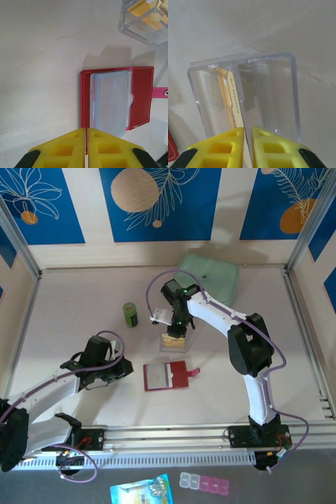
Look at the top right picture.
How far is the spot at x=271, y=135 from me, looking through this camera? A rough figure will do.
roughly 0.08 meters
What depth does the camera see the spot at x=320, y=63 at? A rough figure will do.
roughly 0.14 meters
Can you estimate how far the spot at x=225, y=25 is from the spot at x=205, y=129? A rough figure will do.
roughly 0.11 meters
